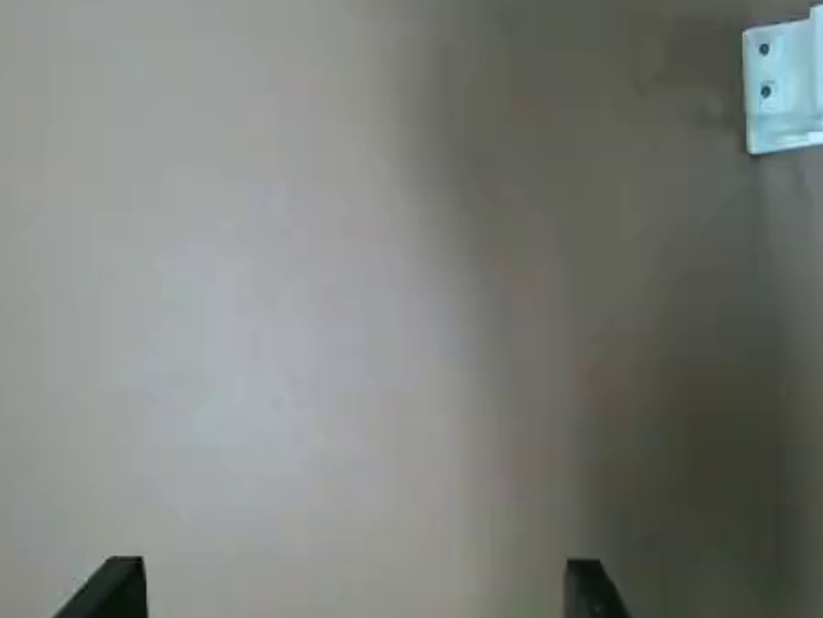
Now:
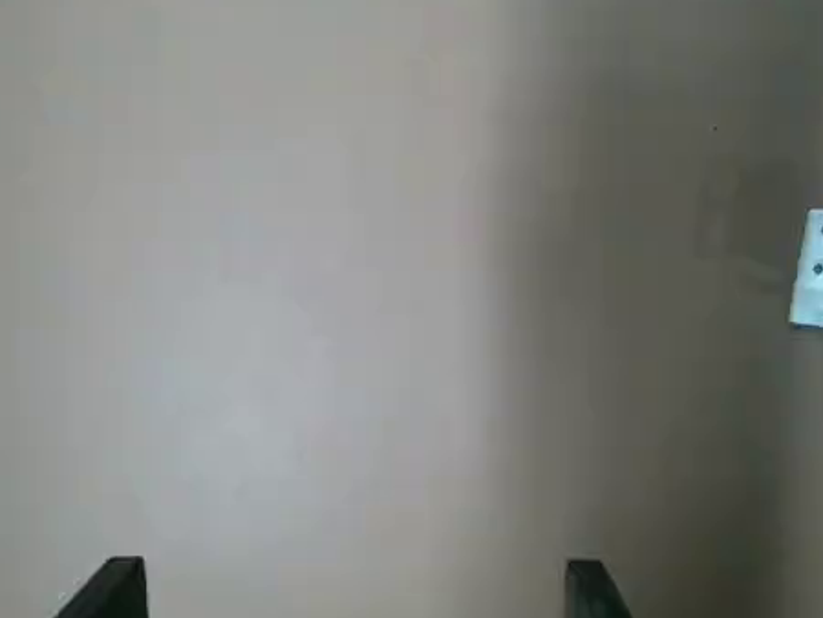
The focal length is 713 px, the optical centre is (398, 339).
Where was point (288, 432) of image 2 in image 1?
[276, 393]
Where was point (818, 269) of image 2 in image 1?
[765, 92]
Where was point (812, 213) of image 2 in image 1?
[747, 34]
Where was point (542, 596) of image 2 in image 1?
[568, 487]
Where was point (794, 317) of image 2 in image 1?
[751, 147]
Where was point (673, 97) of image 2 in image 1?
out of view
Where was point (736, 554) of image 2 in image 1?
[746, 397]
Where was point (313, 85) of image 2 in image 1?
[202, 28]
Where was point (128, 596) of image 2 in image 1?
on the gripper
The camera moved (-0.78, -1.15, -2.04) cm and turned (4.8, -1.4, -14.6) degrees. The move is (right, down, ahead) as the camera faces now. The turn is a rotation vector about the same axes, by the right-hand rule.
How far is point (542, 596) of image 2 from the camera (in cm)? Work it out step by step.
Match in image 1: (568, 487)
Lens distortion: small
With the camera's turn undone = (568, 487) rotated by (-4.8, 1.4, 14.6) degrees = (539, 593)
Disparity in x = 539 - 542 = -3 px, too small to triangulate
Estimated depth ≈ 66.7 cm
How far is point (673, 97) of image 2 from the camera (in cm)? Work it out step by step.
Match in image 1: out of view, so can't triangulate
Estimated depth ≈ 59.5 cm
